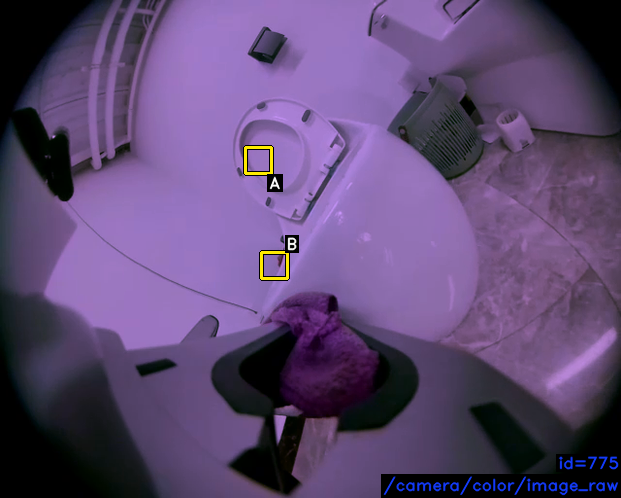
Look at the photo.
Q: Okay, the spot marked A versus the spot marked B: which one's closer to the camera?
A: The spot marked A.
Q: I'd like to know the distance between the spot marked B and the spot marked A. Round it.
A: 66 centimetres.
